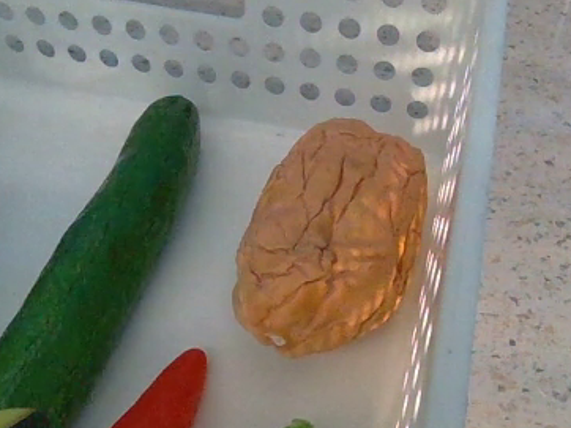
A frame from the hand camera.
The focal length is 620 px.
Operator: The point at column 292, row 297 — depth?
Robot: I'd estimate 16.4 centimetres.
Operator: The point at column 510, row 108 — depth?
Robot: I'd estimate 27.9 centimetres.
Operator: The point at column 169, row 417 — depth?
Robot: I'd estimate 16.9 centimetres.
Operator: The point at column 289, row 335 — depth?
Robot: I'd estimate 16.6 centimetres.
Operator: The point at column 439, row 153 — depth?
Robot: I'd estimate 24.0 centimetres.
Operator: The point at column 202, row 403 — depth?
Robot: I'd estimate 18.3 centimetres.
